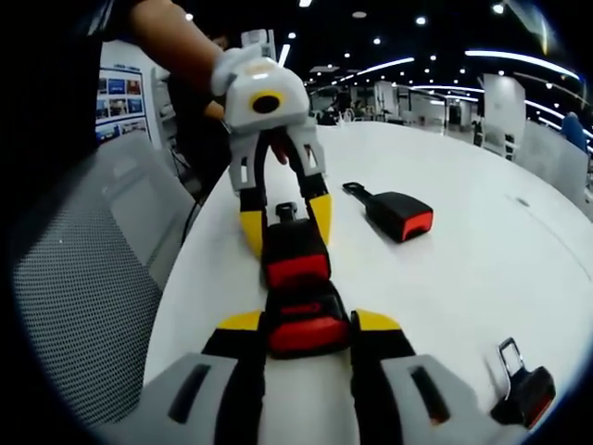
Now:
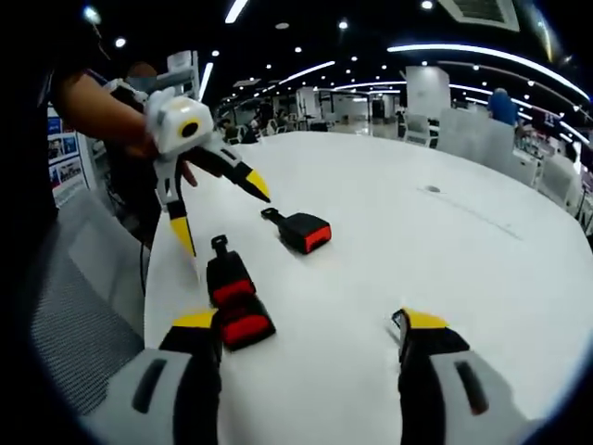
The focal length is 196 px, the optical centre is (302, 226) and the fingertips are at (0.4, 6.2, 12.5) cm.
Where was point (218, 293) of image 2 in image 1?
[275, 268]
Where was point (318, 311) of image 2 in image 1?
[411, 323]
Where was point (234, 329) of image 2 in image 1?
[293, 334]
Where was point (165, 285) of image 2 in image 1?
[206, 247]
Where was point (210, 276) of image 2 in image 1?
[268, 245]
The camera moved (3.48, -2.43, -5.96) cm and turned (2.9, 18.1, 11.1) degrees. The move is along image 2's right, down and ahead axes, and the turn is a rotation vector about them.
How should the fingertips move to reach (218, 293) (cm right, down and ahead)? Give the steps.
In image 1: (275, 268)
Lens distortion: too large to triangulate
Depth: about 18.1 cm
Right of the camera: about -8.7 cm
Down from the camera: about 6.9 cm
From the fingertips = (right, down, depth) - fingertips = (-8.7, 6.9, 18.1) - (0.4, 6.2, 12.5) = (-9.1, 0.7, 5.6) cm
If I closed now, would that point be between the fingertips? no
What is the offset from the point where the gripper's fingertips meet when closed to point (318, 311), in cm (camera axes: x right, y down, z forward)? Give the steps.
In image 1: (411, 323)
Lens distortion: too large to triangulate
Depth: about 18.5 cm
Right of the camera: about 1.6 cm
Down from the camera: about 8.6 cm
From the fingertips = (right, down, depth) - fingertips = (1.6, 8.6, 18.5) - (0.4, 6.2, 12.5) = (1.2, 2.4, 6.0) cm
If I closed now, would that point be between the fingertips? no
